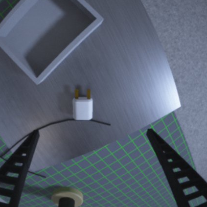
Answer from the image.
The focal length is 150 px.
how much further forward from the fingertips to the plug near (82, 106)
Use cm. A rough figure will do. 14 cm
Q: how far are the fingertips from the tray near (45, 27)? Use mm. 219 mm
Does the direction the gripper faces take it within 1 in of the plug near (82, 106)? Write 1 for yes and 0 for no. 0
